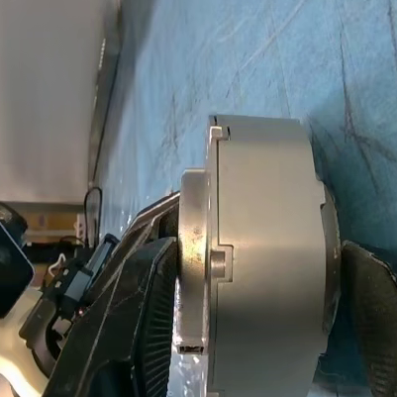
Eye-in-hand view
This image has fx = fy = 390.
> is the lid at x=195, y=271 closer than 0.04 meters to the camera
Nope
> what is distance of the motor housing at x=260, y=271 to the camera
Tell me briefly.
About 0.087 meters from the camera.
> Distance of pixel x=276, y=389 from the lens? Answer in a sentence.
Pixel x=276, y=389 sits about 0.098 meters away.
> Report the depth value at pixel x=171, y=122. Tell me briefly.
Depth: 0.329 meters.
